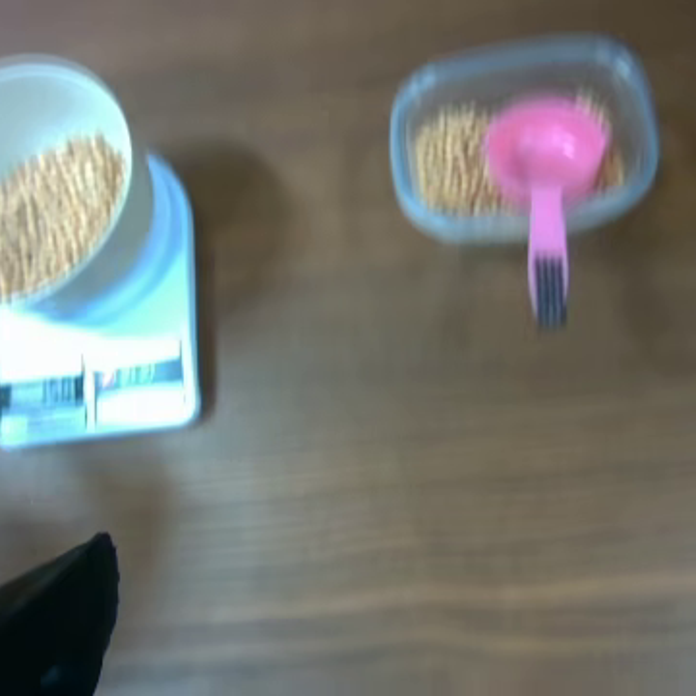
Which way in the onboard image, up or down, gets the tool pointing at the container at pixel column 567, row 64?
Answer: up
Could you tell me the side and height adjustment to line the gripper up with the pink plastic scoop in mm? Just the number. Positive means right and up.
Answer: (+80, +22)
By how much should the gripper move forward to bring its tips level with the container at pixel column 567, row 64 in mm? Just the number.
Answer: 368
